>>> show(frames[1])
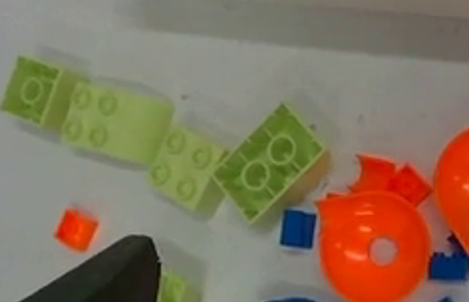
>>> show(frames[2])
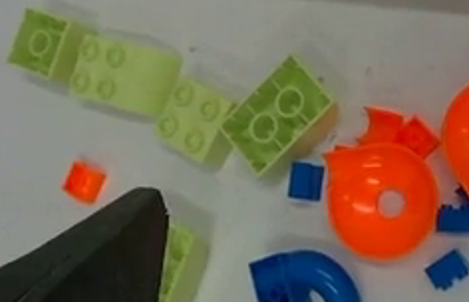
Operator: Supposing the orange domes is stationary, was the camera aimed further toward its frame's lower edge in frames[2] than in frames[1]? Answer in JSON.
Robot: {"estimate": "yes"}
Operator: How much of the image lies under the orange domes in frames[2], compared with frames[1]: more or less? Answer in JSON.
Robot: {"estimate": "more"}
